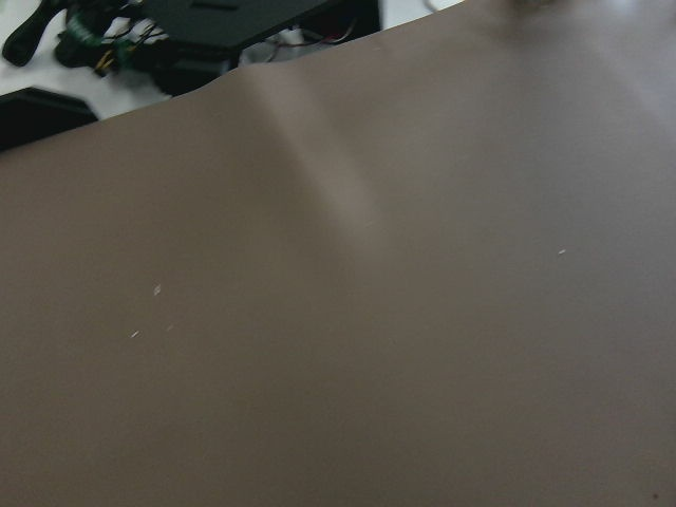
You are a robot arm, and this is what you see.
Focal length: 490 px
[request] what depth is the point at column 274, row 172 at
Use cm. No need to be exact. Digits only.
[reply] 45
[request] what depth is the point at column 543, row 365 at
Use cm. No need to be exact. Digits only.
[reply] 38
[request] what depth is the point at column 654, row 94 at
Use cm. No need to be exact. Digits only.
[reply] 47
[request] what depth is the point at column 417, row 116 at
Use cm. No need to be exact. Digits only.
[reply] 47
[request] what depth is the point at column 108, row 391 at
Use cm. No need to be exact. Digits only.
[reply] 38
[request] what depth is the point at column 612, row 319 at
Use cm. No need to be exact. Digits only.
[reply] 39
